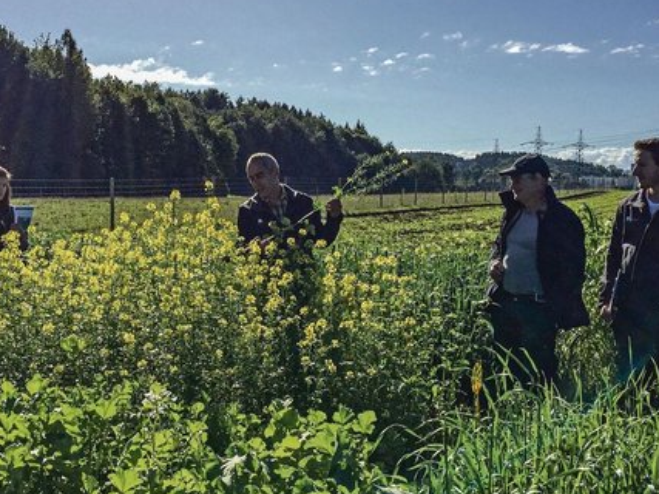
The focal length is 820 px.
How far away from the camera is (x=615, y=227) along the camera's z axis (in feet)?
15.9

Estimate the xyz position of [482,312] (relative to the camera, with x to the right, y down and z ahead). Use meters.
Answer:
(0.95, 0.41, 5.14)

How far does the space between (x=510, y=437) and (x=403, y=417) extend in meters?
1.40

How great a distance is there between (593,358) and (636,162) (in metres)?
1.81

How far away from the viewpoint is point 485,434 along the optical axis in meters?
2.94

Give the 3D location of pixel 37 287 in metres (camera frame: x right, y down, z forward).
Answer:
(-1.81, 0.25, 5.04)

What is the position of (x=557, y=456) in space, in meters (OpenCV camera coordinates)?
(0.75, 0.68, 2.69)

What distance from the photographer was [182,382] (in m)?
4.24

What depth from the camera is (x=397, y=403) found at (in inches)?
172

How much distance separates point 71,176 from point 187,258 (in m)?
53.5

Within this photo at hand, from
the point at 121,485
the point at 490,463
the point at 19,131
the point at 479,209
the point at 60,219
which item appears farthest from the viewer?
the point at 19,131

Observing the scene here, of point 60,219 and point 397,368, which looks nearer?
point 397,368

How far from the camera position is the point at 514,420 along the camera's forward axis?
3.09m

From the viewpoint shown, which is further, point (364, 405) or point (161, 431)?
point (364, 405)

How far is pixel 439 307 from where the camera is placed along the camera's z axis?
18.0ft

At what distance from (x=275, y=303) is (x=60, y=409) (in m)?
1.76

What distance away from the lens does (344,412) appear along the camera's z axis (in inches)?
110

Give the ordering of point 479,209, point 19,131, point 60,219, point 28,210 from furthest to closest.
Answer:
1. point 19,131
2. point 479,209
3. point 60,219
4. point 28,210

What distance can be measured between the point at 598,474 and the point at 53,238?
1041cm

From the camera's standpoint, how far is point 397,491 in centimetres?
264

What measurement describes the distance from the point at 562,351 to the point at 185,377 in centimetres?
287

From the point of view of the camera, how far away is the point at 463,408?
4.54 metres

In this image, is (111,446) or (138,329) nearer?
(111,446)
